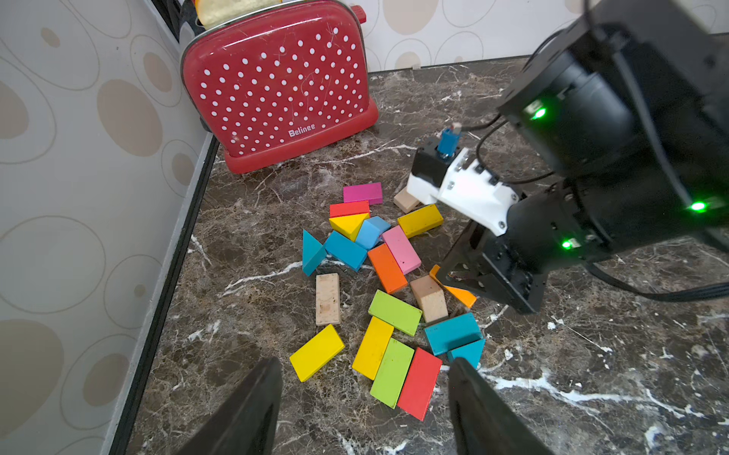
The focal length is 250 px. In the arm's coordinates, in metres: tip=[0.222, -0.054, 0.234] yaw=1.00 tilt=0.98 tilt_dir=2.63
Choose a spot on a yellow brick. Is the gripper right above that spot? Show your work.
Yellow brick: pixel (320, 349)
Spot straight below the gripper: (378, 376)
Error right in the picture ≈ -0.068 m
Error up in the picture ≈ 0.026 m
Picture right, in the arm's axes = (cos(yaw), sin(yaw)) = (cos(1.00), sin(1.00)) = (0.540, 0.841)
Picture up, in the arm's axes = (-sin(yaw), cos(yaw)) = (-0.841, 0.540)
Move = error right · picture right + error up · picture up = -0.068 · (0.540, 0.841) + 0.026 · (-0.841, 0.540) = (-0.059, -0.043) m
Target = tip + move = (0.222, -0.054) + (-0.059, -0.043) = (0.163, -0.097) m
Distance to move = √((-0.059)² + (-0.043)²) = 0.073 m
Lined up (within 0.02 m)? 0.073 ≥ 0.02, so no
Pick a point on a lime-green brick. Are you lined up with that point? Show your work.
Lime-green brick: pixel (388, 383)
Spot straight below the gripper: (378, 376)
Error right in the picture ≈ 0.011 m
Error up in the picture ≈ -0.006 m
Picture right, in the arm's axes = (cos(yaw), sin(yaw)) = (cos(1.00), sin(1.00)) = (0.540, 0.841)
Picture up, in the arm's axes = (-sin(yaw), cos(yaw)) = (-0.841, 0.540)
Move = error right · picture right + error up · picture up = 0.011 · (0.540, 0.841) + (-0.006) · (-0.841, 0.540) = (0.011, 0.006) m
Target = tip + move = (0.222, -0.054) + (0.011, 0.006) = (0.233, -0.048) m
Distance to move = √(0.011² + 0.006²) = 0.013 m
Lined up (within 0.02 m)? 0.013 < 0.02, so yes
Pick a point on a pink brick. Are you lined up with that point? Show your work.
Pink brick: pixel (398, 243)
Spot straight below the gripper: (378, 376)
Error right in the picture ≈ 0.034 m
Error up in the picture ≈ 0.149 m
Picture right, in the arm's axes = (cos(yaw), sin(yaw)) = (cos(1.00), sin(1.00)) = (0.540, 0.841)
Picture up, in the arm's axes = (-sin(yaw), cos(yaw)) = (-0.841, 0.540)
Move = error right · picture right + error up · picture up = 0.034 · (0.540, 0.841) + 0.149 · (-0.841, 0.540) = (-0.107, 0.109) m
Target = tip + move = (0.222, -0.054) + (-0.107, 0.109) = (0.115, 0.055) m
Distance to move = √((-0.107)² + 0.109²) = 0.153 m
Lined up (within 0.02 m)? 0.153 ≥ 0.02, so no
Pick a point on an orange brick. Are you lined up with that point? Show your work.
Orange brick: pixel (385, 266)
Spot straight below the gripper: (378, 376)
Error right in the picture ≈ 0.015 m
Error up in the picture ≈ 0.120 m
Picture right, in the arm's axes = (cos(yaw), sin(yaw)) = (cos(1.00), sin(1.00)) = (0.540, 0.841)
Picture up, in the arm's axes = (-sin(yaw), cos(yaw)) = (-0.841, 0.540)
Move = error right · picture right + error up · picture up = 0.015 · (0.540, 0.841) + 0.120 · (-0.841, 0.540) = (-0.093, 0.077) m
Target = tip + move = (0.222, -0.054) + (-0.093, 0.077) = (0.129, 0.023) m
Distance to move = √((-0.093)² + 0.077²) = 0.121 m
Lined up (within 0.02 m)? 0.121 ≥ 0.02, so no
